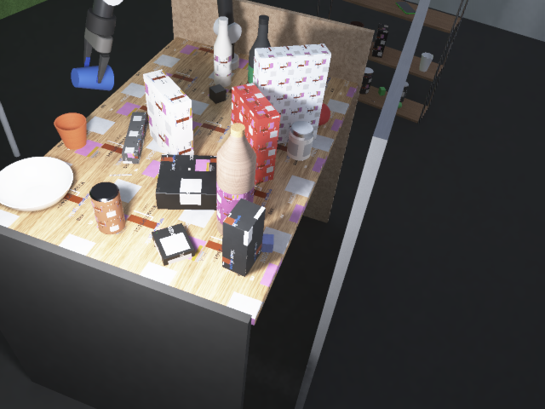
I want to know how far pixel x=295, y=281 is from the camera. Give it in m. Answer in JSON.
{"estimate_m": 2.07}
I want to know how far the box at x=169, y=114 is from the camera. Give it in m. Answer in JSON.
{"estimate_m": 1.27}
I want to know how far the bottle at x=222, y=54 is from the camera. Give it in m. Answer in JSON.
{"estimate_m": 1.60}
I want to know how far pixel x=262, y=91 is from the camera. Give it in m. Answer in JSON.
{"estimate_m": 1.34}
